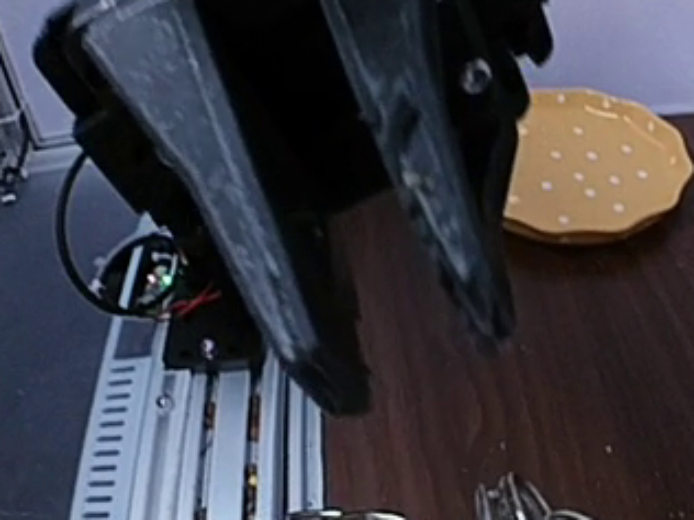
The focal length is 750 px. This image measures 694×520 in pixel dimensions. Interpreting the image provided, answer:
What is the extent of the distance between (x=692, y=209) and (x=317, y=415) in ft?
1.066

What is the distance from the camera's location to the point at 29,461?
1.475 ft

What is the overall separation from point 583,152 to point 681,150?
0.268 feet

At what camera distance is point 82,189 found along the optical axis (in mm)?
657

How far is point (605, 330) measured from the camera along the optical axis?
0.463 metres

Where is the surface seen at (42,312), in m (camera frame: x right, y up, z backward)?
(-0.236, -0.041, -0.547)

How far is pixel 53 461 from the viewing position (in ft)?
1.467

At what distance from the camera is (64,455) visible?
45.0cm

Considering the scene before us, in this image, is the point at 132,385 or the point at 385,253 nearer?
the point at 132,385

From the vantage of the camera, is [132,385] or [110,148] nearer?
[110,148]

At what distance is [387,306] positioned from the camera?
50.9 cm

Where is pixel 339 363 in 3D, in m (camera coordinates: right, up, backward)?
(-0.001, -0.013, -0.095)

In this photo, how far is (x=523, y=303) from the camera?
492 millimetres

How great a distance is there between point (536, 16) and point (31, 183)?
2.053 feet

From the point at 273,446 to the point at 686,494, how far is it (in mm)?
241

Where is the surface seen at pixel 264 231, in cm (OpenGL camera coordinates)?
(-1.1, 0.4, -9.7)

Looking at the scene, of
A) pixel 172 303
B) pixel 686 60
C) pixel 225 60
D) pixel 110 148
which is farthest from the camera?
pixel 686 60

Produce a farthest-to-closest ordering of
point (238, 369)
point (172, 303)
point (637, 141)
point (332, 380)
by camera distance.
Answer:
1. point (637, 141)
2. point (172, 303)
3. point (238, 369)
4. point (332, 380)

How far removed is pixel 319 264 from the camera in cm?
12.5

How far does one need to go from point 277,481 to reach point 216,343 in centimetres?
11.0

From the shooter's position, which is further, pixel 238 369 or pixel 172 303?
pixel 172 303

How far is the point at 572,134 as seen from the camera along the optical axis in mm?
604

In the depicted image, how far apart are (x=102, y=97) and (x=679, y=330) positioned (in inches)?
16.31
